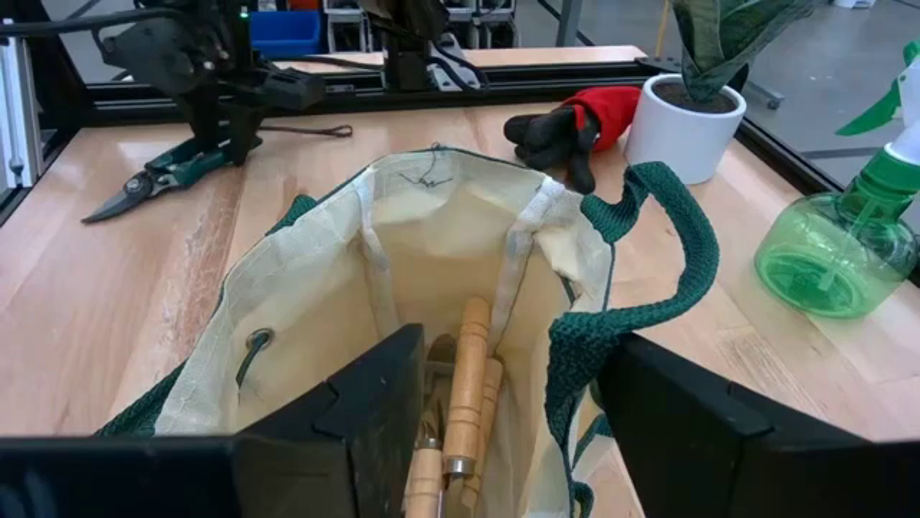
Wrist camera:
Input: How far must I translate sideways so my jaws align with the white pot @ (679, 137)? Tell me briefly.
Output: 191 mm right, roughly.
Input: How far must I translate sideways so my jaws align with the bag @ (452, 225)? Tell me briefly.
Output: 16 mm left, roughly.
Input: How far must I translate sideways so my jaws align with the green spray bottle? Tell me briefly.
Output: 249 mm right, roughly.
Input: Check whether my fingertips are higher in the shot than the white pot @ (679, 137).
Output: No.
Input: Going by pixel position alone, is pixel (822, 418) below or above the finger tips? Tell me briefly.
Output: Pixel (822, 418) appears below the finger tips in the photo.
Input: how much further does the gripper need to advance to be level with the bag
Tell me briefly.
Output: Around 100 mm forward.
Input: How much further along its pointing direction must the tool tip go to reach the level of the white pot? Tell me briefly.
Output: 352 mm along the approach axis.
